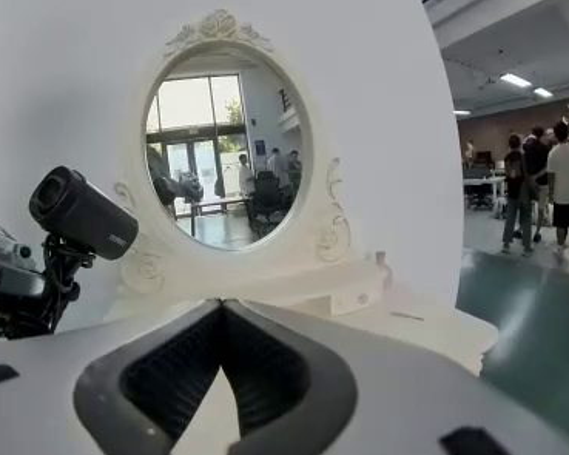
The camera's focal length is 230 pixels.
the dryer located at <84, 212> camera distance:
17.1 centimetres.
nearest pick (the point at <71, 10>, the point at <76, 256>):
The point at <76, 256>.
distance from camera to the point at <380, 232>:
78.5 centimetres.
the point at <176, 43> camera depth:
44.3 centimetres.
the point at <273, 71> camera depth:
59.0 centimetres.
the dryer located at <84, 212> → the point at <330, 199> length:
62.5 centimetres.
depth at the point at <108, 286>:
51.9 centimetres.
